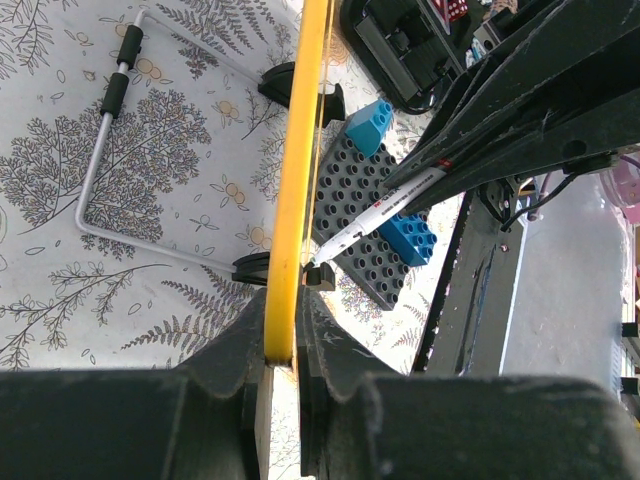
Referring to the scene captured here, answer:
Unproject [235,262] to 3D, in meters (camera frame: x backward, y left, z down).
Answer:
(-0.284, 0.057, 0.015)

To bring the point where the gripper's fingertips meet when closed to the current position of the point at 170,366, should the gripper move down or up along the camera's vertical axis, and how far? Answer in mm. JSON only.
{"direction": "down", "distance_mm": 54}

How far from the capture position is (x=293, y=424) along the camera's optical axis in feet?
0.976

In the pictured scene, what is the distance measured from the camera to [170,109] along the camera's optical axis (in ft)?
0.897

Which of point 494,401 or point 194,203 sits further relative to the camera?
point 194,203

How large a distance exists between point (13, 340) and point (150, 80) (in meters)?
0.170

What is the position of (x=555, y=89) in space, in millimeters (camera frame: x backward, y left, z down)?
(-182, -97, -62)

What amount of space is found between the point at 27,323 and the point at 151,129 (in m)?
0.132

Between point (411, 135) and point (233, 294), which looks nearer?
point (233, 294)

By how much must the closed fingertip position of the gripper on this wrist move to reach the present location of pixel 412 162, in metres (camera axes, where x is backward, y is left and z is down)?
(-0.054, -0.053, -0.056)

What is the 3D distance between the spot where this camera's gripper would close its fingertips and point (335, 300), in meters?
0.199

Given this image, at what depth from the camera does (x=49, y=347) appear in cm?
20.6

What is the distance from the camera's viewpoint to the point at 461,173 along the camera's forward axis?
0.197 metres

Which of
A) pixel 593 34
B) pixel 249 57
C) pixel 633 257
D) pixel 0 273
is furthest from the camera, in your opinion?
pixel 633 257

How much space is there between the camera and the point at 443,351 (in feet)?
1.413

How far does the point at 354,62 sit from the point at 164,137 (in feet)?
0.742

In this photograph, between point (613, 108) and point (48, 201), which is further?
point (48, 201)

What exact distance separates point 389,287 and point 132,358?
0.220 metres

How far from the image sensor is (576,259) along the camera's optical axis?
726 millimetres

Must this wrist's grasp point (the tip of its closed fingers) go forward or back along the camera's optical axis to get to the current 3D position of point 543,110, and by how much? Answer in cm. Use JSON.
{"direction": "forward", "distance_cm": 4.0}

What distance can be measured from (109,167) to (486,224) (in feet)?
1.438

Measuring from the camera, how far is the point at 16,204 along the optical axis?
0.207 meters

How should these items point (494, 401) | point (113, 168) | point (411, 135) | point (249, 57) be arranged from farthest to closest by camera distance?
point (411, 135) > point (249, 57) > point (113, 168) > point (494, 401)

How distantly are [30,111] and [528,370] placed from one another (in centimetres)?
57.2

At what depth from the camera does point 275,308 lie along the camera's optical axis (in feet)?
0.309

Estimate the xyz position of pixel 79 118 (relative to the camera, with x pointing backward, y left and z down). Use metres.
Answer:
(-0.234, 0.136, -0.068)

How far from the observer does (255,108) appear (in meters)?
0.322
